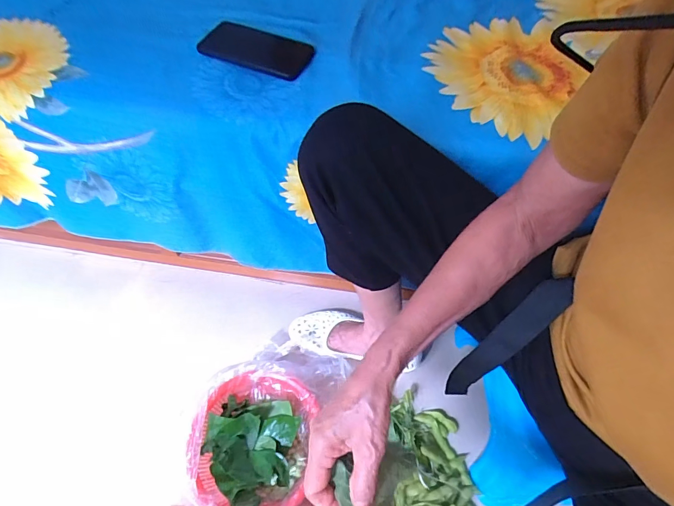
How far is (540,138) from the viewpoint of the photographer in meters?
0.442

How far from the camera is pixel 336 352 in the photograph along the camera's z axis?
0.653 m

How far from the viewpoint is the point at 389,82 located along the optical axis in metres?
0.495

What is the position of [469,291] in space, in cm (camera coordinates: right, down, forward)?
(12.1, 3.5, 34.4)

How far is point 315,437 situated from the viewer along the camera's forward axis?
12.32 inches

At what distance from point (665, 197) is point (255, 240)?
52.1cm

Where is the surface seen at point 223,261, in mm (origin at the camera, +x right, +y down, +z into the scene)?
(-229, 18, 762)

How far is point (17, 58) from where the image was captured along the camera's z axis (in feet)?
1.752

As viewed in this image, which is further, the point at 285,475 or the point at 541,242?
the point at 285,475

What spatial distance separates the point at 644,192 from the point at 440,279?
6.55 inches

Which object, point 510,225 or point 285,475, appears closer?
point 510,225

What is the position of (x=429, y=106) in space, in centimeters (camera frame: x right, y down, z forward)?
(11.6, -18.2, 47.3)

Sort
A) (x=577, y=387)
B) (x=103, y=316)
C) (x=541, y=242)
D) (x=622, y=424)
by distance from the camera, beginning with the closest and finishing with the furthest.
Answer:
(x=622, y=424)
(x=577, y=387)
(x=541, y=242)
(x=103, y=316)

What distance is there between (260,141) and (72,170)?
0.311m

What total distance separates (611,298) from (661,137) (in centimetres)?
10.7

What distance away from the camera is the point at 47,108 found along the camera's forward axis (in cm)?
50.6

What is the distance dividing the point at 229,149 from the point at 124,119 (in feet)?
0.474

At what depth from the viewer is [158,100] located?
49.3 cm

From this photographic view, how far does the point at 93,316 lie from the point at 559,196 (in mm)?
859

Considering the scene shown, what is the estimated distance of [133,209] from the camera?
61.5cm

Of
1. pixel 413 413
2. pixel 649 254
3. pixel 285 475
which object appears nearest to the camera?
pixel 649 254

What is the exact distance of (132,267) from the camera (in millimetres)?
805

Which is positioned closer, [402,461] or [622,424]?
[622,424]
